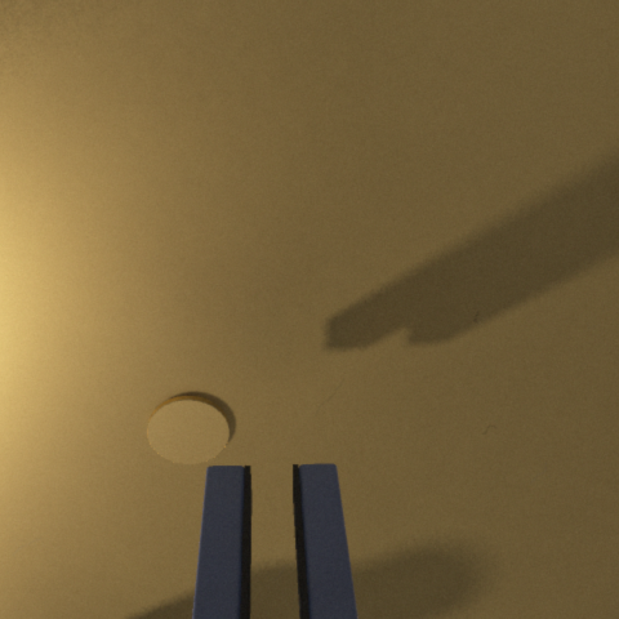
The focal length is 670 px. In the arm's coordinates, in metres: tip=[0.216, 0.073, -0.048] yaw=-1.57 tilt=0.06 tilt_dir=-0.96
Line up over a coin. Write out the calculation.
Coin: at (188, 430)
Spot straight below the gripper: (264, 397)
Error right in the picture ≈ -0.021 m
Error up in the picture ≈ -0.008 m
Picture right, in the arm's axes = (cos(yaw), sin(yaw)) = (cos(-1.57), sin(-1.57)) = (0.001, -1.000)
Picture up, in the arm's axes = (-sin(yaw), cos(yaw)) = (1.000, 0.001)
Move = error right × picture right + error up × picture up = -0.021 × (0.001, -1.000) + (-0.008) × (1.000, 0.001) = (-0.008, 0.021) m
Target = tip + move = (0.216, 0.073) + (-0.008, 0.021) = (0.208, 0.094) m
Length of the move = √((-0.008)² + 0.021²) = 0.022 m
Already lined up (within 0.02 m)? 0.022 ≥ 0.02, so no
